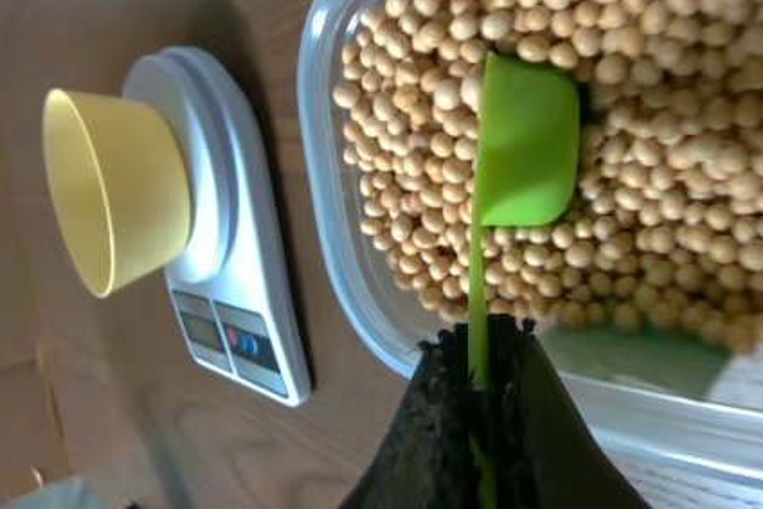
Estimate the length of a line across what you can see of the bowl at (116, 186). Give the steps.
Real size ≈ 10.1 cm
Opposite edges: (91, 94), (145, 274)
Size in pixels = √((145 − 91)² + (274 − 94)²) = 188 px
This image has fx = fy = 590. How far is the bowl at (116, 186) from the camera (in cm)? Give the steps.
Depth = focal length × real size ÷ size in pixels = 590 × 10.1 ÷ 188 = 31.7 cm
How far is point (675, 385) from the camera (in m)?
0.121
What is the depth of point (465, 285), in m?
0.164
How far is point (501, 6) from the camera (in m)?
0.142
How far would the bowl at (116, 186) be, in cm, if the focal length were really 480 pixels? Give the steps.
Depth = focal length × real size ÷ size in pixels = 480 × 10.1 ÷ 188 = 25.8 cm
